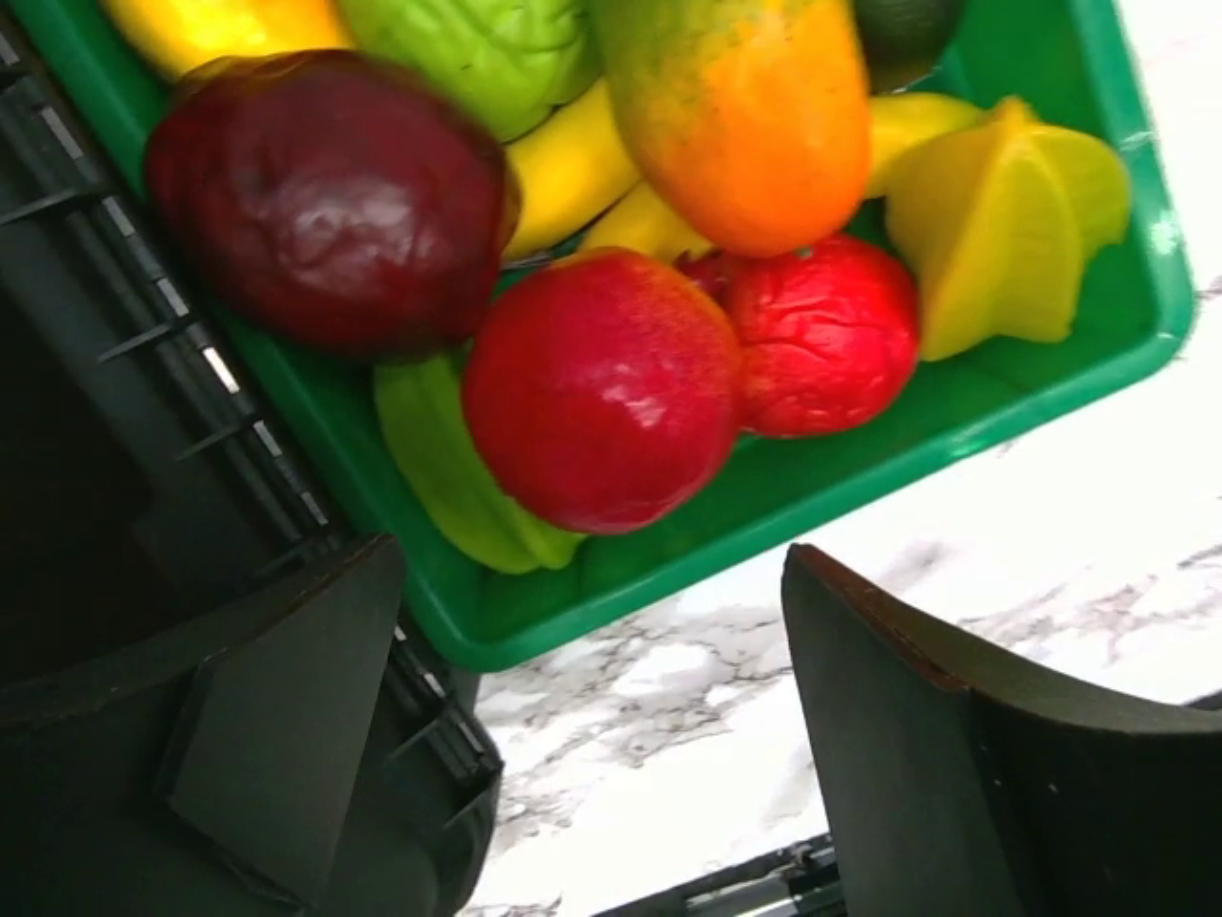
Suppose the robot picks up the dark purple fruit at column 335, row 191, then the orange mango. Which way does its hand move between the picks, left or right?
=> right
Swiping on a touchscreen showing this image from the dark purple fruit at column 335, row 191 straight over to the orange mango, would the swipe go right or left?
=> right
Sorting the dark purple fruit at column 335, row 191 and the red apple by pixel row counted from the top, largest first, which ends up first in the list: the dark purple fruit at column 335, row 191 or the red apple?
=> the red apple
